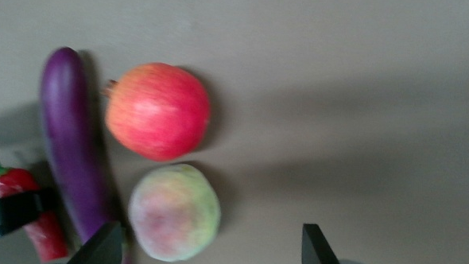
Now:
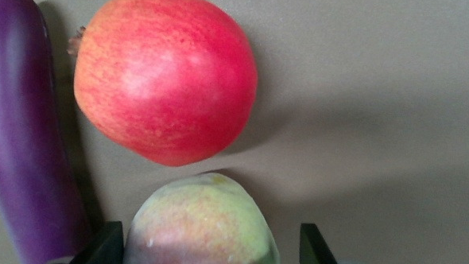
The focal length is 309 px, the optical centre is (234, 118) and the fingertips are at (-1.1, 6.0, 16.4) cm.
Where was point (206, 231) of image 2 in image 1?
[175, 197]
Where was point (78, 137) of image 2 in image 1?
[101, 136]
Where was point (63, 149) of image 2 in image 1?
[95, 144]
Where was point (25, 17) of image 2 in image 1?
[73, 67]
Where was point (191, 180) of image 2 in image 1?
[170, 168]
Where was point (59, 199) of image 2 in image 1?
[92, 175]
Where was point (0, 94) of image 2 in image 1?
[60, 113]
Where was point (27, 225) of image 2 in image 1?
[74, 189]
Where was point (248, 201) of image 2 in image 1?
[201, 182]
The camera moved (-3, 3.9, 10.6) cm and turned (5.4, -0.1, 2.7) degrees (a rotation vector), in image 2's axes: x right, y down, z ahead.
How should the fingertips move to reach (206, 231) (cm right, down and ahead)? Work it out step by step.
Match in image 1: (175, 197)
Lens distortion: small
With the camera's turn undone = (175, 197) rotated by (-5.4, 0.1, -2.7) degrees = (178, 232)
Disparity in x = 178 - 206 = -28 px
Pixels from centre = 178 - 234 = -56 px
Depth = (focal length · move right - pixels from centre · move ahead) / disparity = (309 · (-3) - (-56) · 10.6) / (-28) = (-927 - (-593.6)) / (-28) = -333.4 / (-28) = 11.9 cm
Right of the camera = (x - centre x) · depth / focal length = (206 - 234) · 11.9 / 309 = -1.1 cm
Down from the camera = (y - centre y) · depth / focal length = (231 - 118) · 11.9 / 309 = 4.4 cm
From the fingertips = (right, down, depth) - fingertips = (-1.1, 4.4, 11.9) - (-1.1, 6.0, 16.4) = (0.0, -1.6, -4.5) cm
Is that point where the fingertips would close? no
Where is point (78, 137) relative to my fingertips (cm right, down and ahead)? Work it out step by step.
Match in image 1: (101, 136)
Lens distortion: small
With the camera's turn undone = (101, 136) rotated by (-5.4, 0.1, -2.7) degrees = (102, 172)
Disparity in y = 172 - 137 = 35 px
Pixels from centre = 172 - 118 = 54 px
Depth = (focal length · move down - pixels from centre · move ahead) / disparity = (309 · 3.9 - 54 · 10.6) / 35 = (1205.1 - 572.4) / 35 = 632.7 / 35 = 18.1 cm
Right of the camera = (x - centre x) · depth / focal length = (78 - 234) · 18.1 / 309 = -9.1 cm
Down from the camera = (y - centre y) · depth / focal length = (137 - 118) · 18.1 / 309 = 1.1 cm
From the fingertips = (right, down, depth) - fingertips = (-9.1, 1.1, 18.1) - (-1.1, 6.0, 16.4) = (-8.0, -4.9, 1.7) cm
Is that point where the fingertips would close? no
